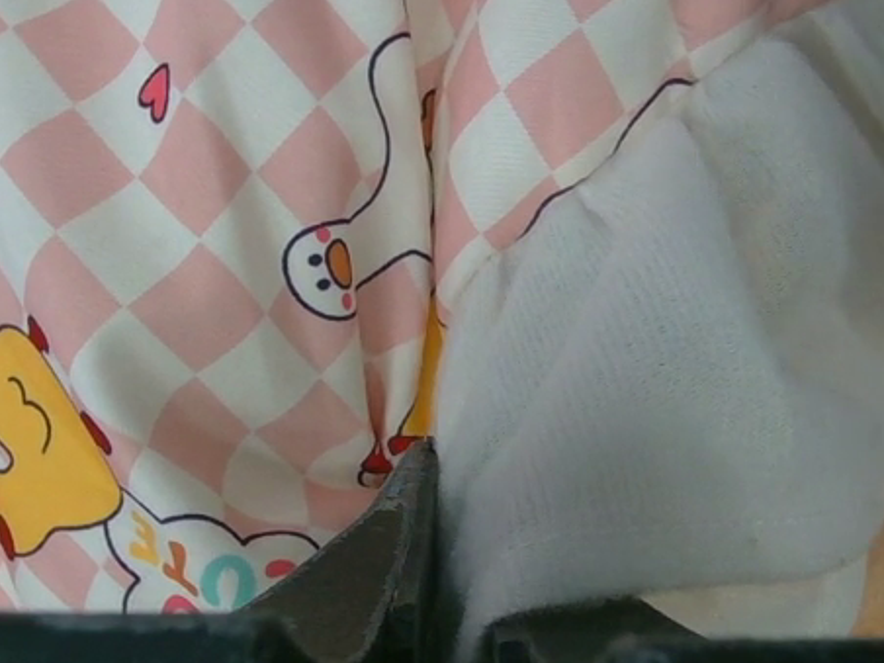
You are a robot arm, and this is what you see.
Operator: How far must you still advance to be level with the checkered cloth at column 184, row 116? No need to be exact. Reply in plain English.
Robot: Looking down the gripper's axis, the fingertips are behind the checkered cloth by 4 cm.
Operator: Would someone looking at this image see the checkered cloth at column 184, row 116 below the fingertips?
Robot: No.
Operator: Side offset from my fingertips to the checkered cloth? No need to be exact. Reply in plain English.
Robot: The horizontal offset in the image from the tool tip to the checkered cloth is 5 cm to the left.
